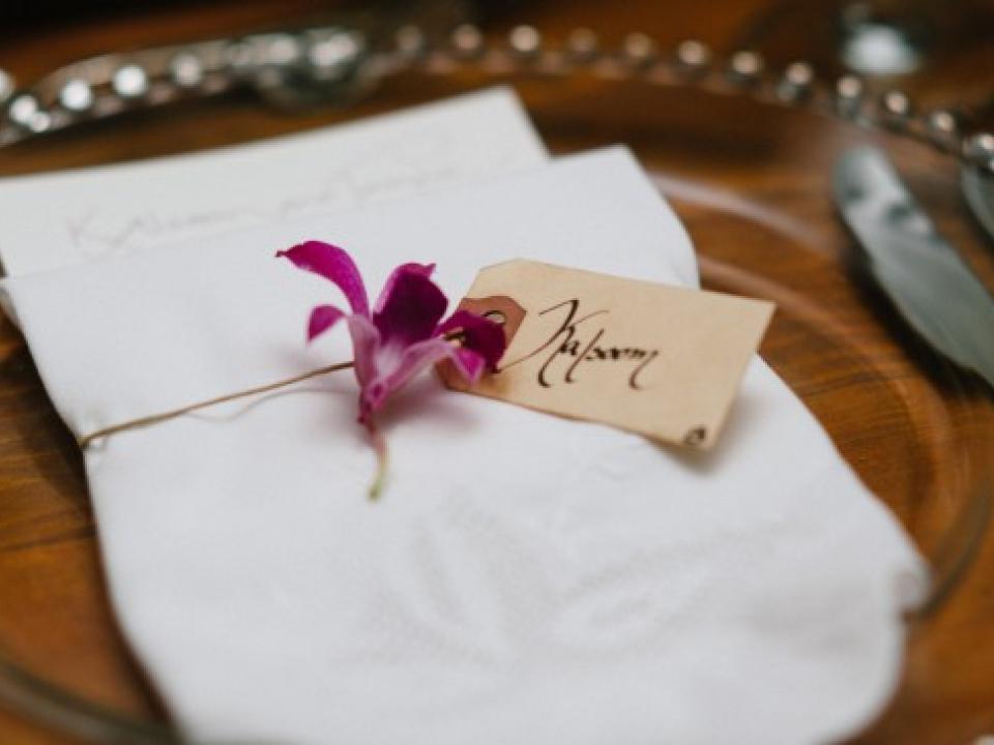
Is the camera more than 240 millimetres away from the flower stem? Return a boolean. true
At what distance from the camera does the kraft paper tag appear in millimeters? 426
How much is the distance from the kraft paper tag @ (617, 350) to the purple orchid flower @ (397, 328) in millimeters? 52
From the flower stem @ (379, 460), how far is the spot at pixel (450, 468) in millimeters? 16
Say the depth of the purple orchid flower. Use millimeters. 416
